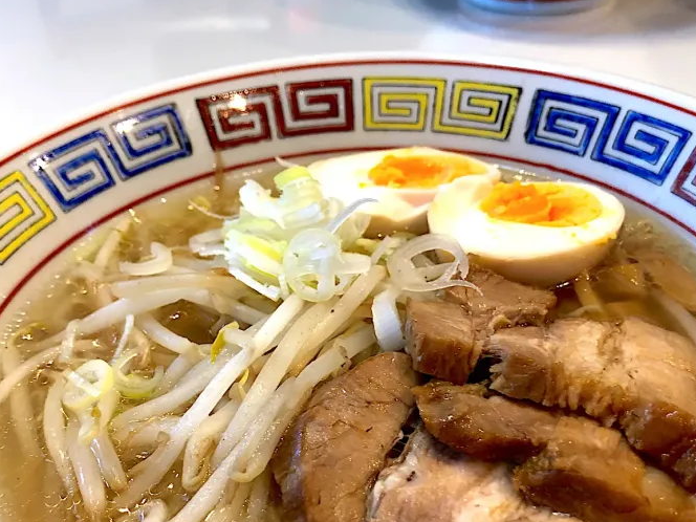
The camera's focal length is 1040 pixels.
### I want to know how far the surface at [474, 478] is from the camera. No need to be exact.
20 cm

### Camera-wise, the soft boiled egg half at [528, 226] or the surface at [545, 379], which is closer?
The surface at [545, 379]

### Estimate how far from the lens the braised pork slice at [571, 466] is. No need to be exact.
19 cm

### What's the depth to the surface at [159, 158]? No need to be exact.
27 cm

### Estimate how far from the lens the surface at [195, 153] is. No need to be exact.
28 cm

